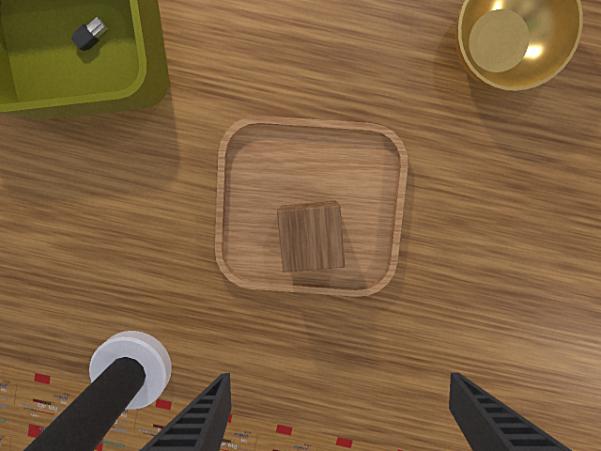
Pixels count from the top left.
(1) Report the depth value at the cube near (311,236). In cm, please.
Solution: 35.8 centimeters
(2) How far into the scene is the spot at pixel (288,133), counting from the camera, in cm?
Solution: 40.4 centimeters
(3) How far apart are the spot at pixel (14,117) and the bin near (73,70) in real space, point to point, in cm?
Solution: 8.7 centimeters
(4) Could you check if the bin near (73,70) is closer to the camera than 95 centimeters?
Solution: Yes
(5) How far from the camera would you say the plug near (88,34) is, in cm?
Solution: 38.3 centimeters
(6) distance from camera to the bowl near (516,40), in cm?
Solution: 38.4 centimeters
